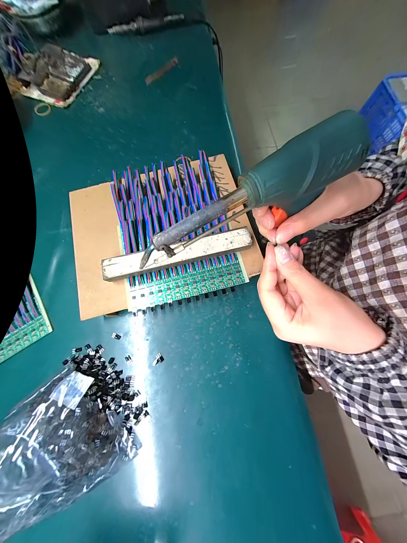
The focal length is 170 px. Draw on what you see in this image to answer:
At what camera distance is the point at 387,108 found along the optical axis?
1010mm

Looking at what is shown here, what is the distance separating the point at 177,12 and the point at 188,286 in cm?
67.6

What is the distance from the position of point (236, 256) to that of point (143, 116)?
1.233ft

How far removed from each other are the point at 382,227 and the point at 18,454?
17.58 inches

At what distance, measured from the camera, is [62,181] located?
0.333 meters

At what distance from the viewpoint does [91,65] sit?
39.9 cm

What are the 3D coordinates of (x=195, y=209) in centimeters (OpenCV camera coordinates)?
(-1.2, -9.2, 25.6)

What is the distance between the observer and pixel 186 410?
0.229m

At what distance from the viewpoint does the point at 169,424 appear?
8.92 inches

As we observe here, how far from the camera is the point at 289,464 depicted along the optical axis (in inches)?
8.16

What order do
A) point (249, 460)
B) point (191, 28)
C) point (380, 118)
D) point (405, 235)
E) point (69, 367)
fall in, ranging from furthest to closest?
point (380, 118) > point (191, 28) > point (69, 367) > point (249, 460) > point (405, 235)

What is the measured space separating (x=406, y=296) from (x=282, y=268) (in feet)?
0.345

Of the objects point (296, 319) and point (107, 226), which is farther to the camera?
point (107, 226)

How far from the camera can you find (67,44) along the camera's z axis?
421 millimetres

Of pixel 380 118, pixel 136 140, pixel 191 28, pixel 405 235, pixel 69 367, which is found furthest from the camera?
pixel 380 118

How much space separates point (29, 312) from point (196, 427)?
0.980 ft

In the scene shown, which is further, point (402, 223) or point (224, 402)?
point (224, 402)

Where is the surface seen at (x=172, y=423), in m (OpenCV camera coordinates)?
(-0.041, 0.200, 0.227)

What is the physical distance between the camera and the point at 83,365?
24.0cm

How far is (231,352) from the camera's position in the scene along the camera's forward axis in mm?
243

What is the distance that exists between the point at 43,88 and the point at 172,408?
663 millimetres

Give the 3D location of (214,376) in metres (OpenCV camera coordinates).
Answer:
(0.015, 0.145, 0.237)

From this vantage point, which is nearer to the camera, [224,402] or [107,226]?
[224,402]
